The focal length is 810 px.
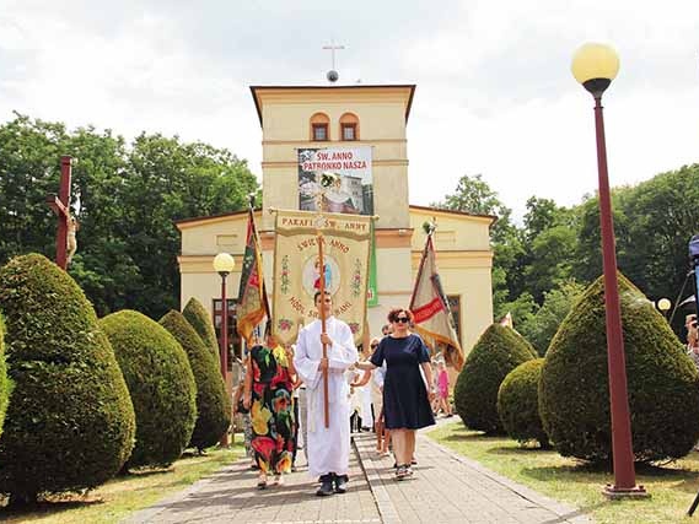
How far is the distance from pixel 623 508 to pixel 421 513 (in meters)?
1.92

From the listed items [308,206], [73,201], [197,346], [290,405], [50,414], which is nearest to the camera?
[50,414]

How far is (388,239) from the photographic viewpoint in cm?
3657

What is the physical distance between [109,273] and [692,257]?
133 feet

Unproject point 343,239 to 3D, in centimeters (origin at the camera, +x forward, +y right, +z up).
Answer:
(1196, -9, 32)

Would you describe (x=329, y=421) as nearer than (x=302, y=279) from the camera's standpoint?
Yes

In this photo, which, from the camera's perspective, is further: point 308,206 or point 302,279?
point 308,206

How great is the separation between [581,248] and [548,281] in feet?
24.3

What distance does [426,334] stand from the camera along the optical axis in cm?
1535

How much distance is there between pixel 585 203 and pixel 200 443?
5305 cm

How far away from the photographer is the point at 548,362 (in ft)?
37.2

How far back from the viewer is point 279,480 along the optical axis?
10.6 metres

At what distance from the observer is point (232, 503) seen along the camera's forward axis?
928 cm

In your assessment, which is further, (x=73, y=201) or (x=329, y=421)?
(x=73, y=201)

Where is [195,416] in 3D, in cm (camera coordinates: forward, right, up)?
(1363, -256, -258)

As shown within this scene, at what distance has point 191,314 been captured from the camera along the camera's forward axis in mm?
20099

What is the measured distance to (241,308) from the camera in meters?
15.1

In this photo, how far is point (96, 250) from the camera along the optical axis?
47.0m

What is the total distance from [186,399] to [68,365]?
4.12 metres

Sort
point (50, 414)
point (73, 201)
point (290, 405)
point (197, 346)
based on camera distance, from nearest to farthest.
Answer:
point (50, 414)
point (290, 405)
point (197, 346)
point (73, 201)

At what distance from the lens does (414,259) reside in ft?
130

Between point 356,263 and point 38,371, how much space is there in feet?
15.9

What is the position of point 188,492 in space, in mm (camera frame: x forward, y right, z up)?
(10567, -2082, -2989)
